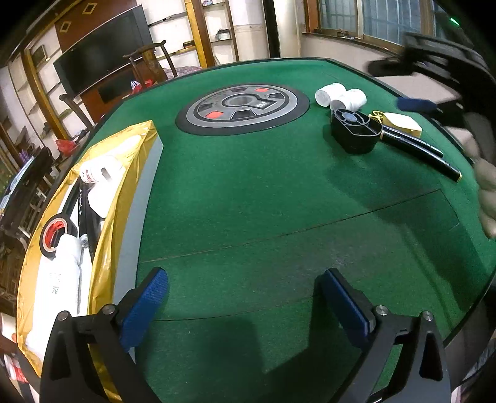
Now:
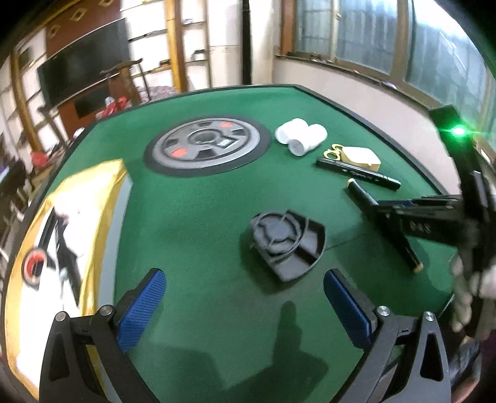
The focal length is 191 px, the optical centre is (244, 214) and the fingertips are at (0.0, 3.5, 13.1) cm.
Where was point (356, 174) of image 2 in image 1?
[399, 138]
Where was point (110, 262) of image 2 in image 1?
[138, 217]
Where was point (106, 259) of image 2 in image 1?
[132, 216]
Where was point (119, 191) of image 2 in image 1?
[149, 151]
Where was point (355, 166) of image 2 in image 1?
[398, 130]
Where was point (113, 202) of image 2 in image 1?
[143, 161]
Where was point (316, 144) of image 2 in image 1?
[358, 106]
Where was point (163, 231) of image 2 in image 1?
[196, 185]
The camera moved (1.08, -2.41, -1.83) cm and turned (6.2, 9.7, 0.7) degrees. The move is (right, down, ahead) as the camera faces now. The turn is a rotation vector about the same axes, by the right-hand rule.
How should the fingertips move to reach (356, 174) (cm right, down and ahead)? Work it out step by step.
Match in image 1: (399, 138)
Lens distortion: too large to triangulate
Estimated depth ≈ 23.8 cm
Right of the camera ≈ 16.2 cm
Down from the camera ≈ -5.8 cm
Offset = (right, down, depth) - fingertips = (16.2, -5.8, 23.8) - (0.0, 3.5, 13.1) = (16.2, -9.3, 10.7) cm
Between the fingers? no
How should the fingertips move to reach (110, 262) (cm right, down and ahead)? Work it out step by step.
Match in image 1: (138, 217)
Lens distortion: too large to triangulate
Estimated depth ≈ 14.5 cm
Right of the camera ≈ -12.9 cm
Down from the camera ≈ 4.6 cm
Offset = (right, down, depth) - fingertips = (-12.9, 4.6, 14.5) - (0.0, 3.5, 13.1) = (-12.9, 1.1, 1.4) cm
Between the fingers? no
